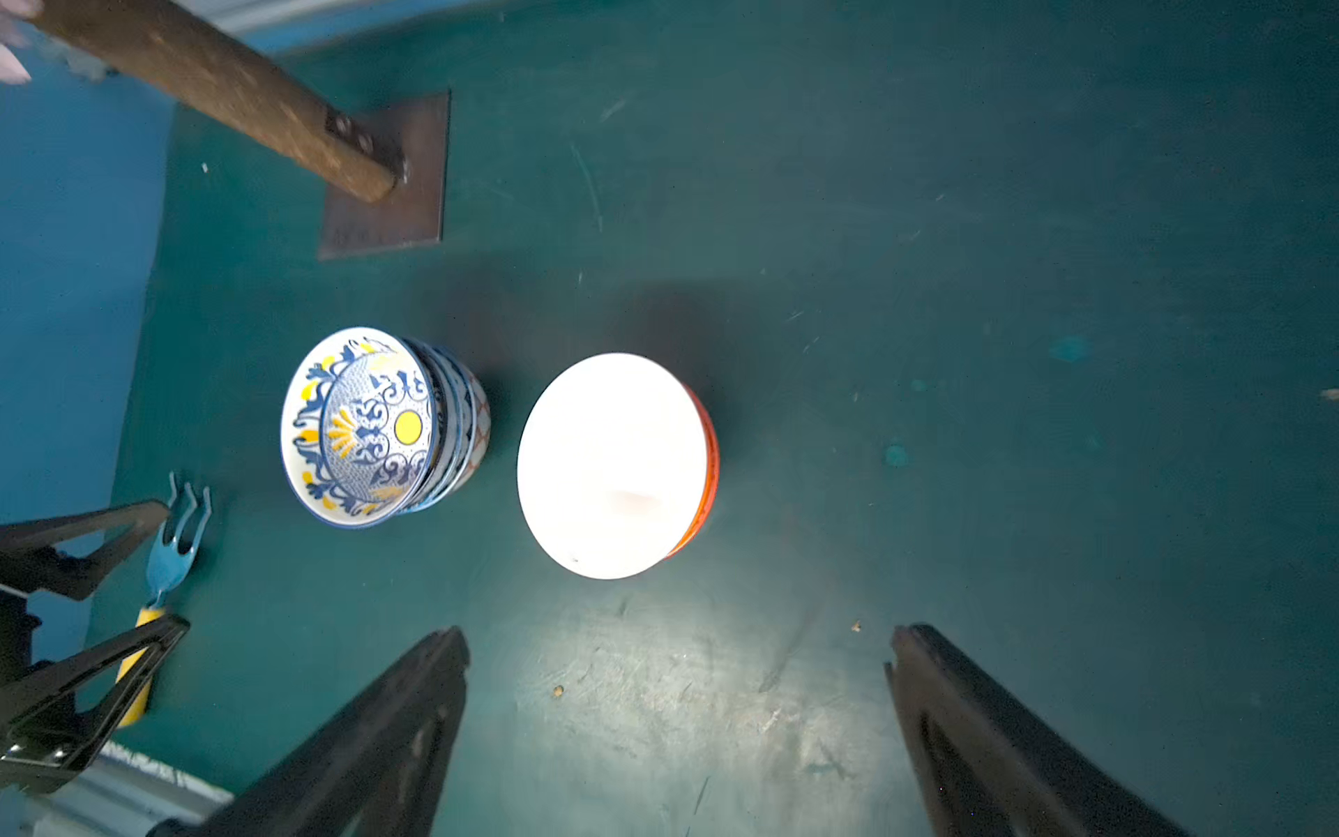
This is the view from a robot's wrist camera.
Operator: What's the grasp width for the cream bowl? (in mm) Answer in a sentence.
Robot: In reality, the cream bowl is 115 mm wide.
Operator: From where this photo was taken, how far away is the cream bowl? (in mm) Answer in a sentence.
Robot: The picture puts the cream bowl at a depth of 263 mm.
